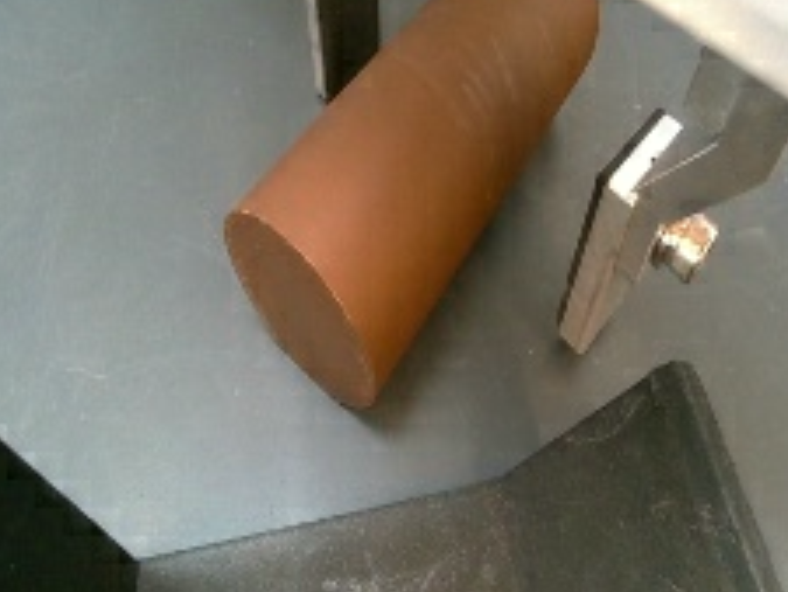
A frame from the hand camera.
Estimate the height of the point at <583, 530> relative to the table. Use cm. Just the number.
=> 1.9
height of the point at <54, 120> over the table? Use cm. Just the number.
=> 0.0
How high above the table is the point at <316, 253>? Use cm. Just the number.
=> 3.8
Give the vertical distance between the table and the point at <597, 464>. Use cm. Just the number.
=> 2.4
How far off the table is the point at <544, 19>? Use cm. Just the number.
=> 3.5
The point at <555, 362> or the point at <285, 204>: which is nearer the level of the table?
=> point at <555, 362>
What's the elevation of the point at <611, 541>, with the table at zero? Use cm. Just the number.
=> 2.3
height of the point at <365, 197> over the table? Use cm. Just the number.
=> 3.8
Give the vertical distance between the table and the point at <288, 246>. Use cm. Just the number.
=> 3.8
